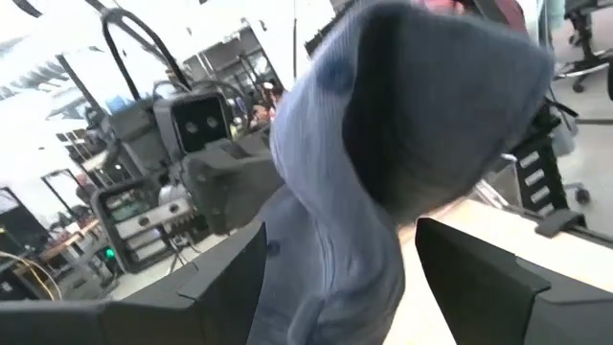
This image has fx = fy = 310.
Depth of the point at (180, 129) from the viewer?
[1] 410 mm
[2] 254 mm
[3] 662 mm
2
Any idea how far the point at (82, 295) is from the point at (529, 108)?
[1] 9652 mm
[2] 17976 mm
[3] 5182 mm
3
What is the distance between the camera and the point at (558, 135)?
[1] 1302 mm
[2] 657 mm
1
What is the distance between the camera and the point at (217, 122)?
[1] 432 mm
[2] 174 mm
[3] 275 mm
3
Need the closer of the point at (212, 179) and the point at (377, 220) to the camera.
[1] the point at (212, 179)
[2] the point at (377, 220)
2
